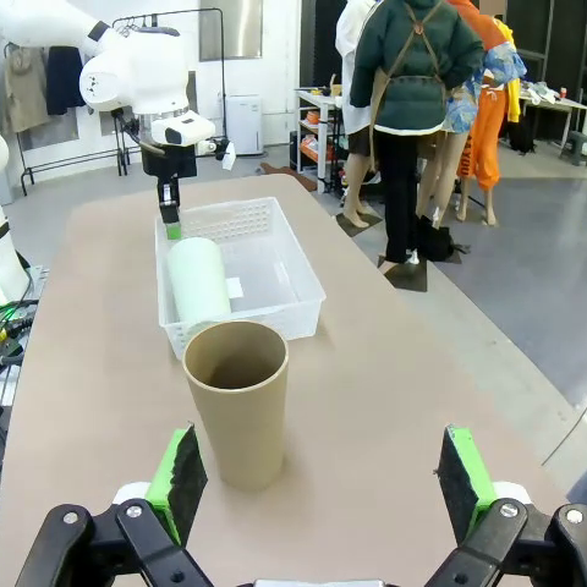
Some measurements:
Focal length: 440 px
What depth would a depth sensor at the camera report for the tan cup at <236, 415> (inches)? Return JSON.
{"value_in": 13.3}
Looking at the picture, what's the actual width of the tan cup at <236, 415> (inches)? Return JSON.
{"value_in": 2.9}
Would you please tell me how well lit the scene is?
The scene is brightly and fairly evenly lit.
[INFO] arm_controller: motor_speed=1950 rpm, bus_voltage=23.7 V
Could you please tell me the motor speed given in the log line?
The motor speed in the log is 1950 rpm.
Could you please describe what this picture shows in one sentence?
A robot gripper faces a table holding a tan cup and a white basket with a pale cylinder in it, with a white robot arm and clothed figures in the background.
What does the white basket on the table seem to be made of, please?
Translucent white plastic.
